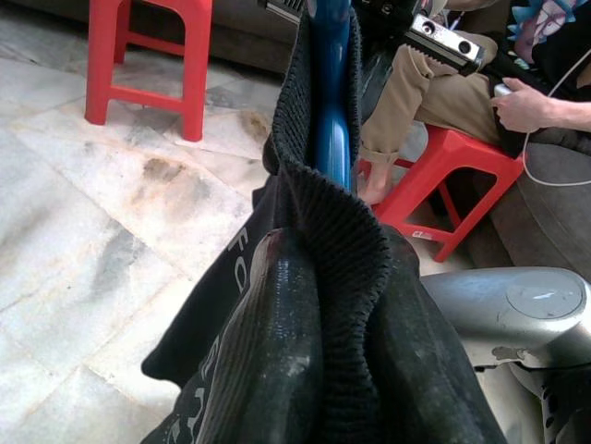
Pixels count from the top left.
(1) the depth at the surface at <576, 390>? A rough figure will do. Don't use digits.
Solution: twenty-six centimetres
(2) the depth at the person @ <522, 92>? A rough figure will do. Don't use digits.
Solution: eighty-two centimetres
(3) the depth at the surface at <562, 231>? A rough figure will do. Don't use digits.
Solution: ninety-four centimetres
